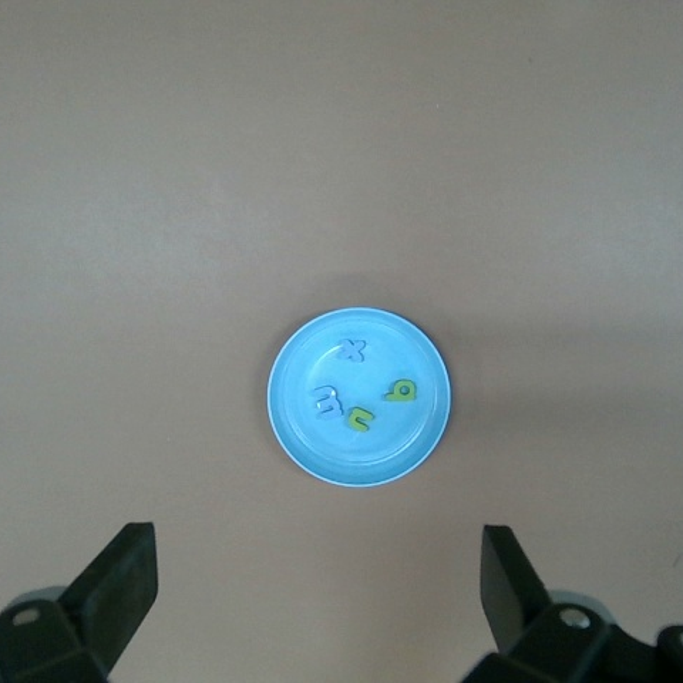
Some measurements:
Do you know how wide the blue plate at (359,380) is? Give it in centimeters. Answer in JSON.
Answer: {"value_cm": 20.0}
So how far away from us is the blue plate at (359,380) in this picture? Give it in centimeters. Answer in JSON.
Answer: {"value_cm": 62.2}
